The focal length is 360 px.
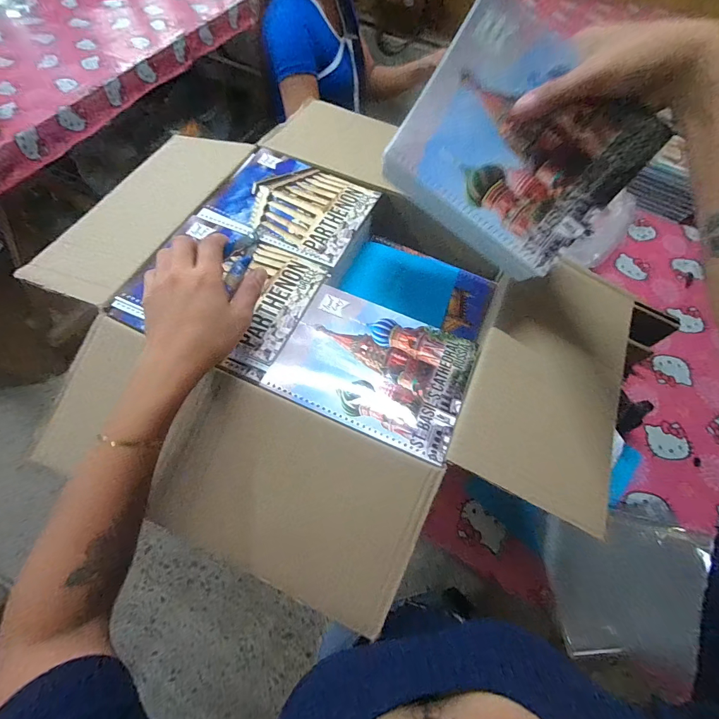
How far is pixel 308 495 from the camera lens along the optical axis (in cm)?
35.3

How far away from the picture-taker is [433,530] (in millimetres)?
598

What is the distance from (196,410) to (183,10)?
6.136 feet

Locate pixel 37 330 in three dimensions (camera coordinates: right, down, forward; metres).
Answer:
(-1.348, -0.120, 1.493)

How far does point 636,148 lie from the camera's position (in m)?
0.308

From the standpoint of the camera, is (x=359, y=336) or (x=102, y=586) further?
(x=359, y=336)

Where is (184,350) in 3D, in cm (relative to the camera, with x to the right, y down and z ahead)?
(-14.9, -0.7, 30.4)

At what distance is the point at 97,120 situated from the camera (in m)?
1.167

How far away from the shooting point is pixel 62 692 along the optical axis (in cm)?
22.7

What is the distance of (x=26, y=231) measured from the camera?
135.0 centimetres

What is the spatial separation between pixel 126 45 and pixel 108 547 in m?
1.719

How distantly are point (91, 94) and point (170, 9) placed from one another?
652 millimetres

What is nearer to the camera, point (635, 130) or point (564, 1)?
point (635, 130)

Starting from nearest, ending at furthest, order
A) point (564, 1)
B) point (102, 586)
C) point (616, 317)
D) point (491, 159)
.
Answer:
point (102, 586) < point (491, 159) < point (616, 317) < point (564, 1)

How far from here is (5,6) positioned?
55.08 inches

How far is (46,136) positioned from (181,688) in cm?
177.5

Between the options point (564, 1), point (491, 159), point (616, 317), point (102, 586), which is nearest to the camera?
point (102, 586)

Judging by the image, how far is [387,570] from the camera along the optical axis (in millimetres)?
339

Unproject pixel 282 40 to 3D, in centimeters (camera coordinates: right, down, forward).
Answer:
(-17.2, -71.3, 79.8)

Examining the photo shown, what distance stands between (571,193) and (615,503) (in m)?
0.558

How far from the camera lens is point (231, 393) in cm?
36.7

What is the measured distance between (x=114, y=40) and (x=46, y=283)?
1.436 m
